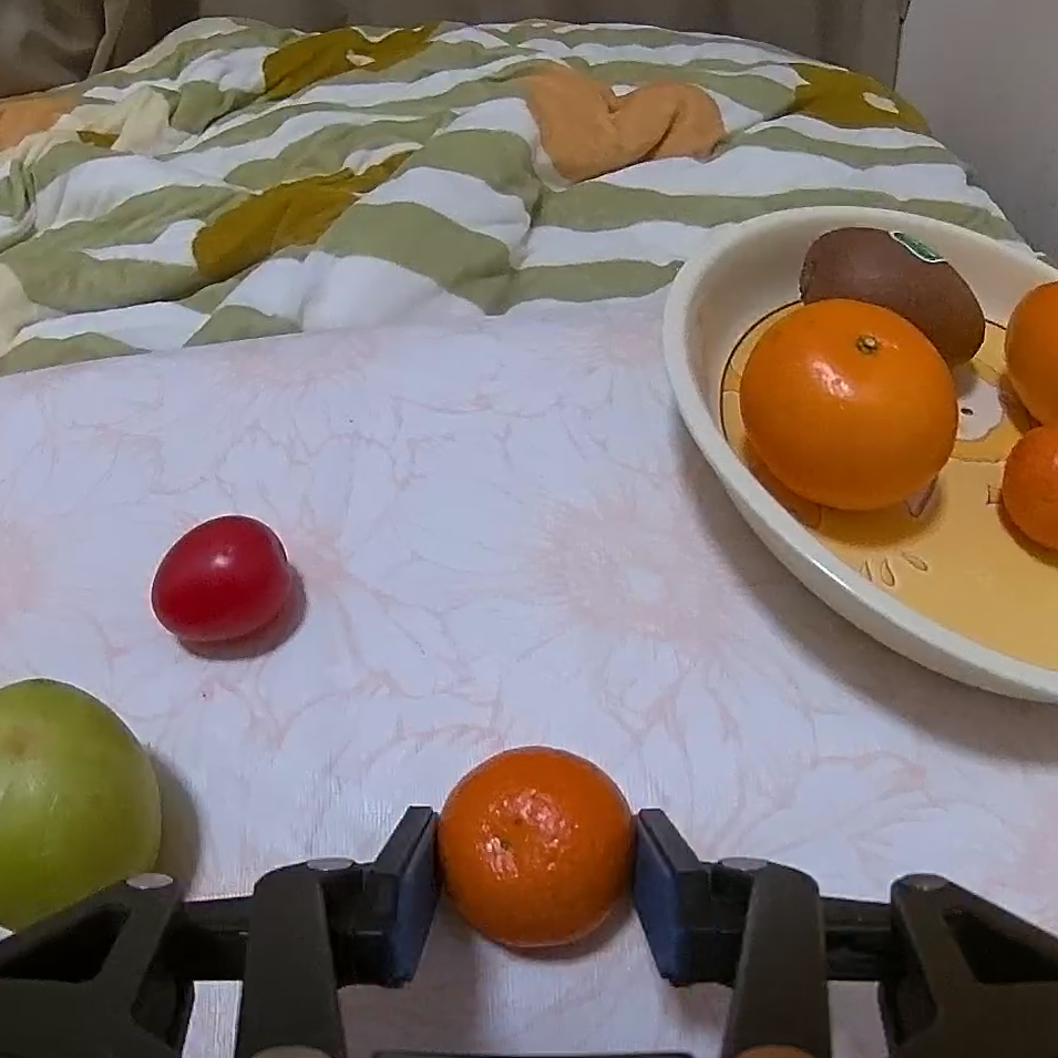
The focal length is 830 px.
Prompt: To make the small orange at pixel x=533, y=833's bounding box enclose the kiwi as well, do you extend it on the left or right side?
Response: Right.

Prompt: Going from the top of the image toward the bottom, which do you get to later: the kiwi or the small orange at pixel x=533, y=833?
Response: The small orange.

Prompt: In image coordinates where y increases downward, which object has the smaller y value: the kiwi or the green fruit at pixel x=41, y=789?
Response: The kiwi.

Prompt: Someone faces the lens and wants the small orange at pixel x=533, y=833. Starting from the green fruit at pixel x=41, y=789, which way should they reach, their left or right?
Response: Left.

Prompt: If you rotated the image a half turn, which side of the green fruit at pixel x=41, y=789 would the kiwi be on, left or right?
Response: Left.

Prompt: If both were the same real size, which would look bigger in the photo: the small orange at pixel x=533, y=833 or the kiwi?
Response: The small orange.

